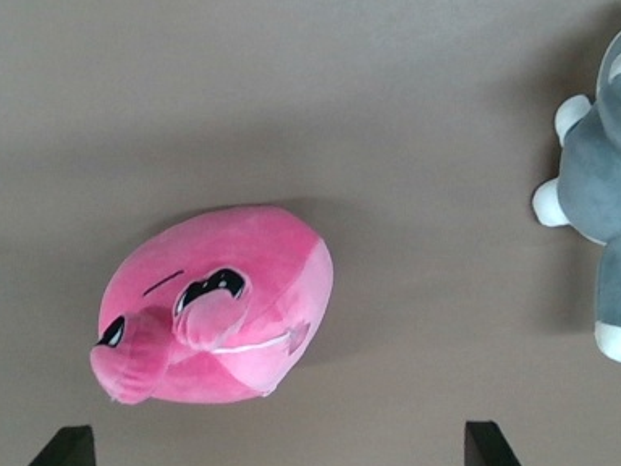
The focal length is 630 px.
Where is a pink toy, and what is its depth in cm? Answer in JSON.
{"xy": [219, 327], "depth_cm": 36.5}
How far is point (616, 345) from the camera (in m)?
0.457
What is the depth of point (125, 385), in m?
0.368
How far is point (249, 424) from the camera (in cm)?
59.4
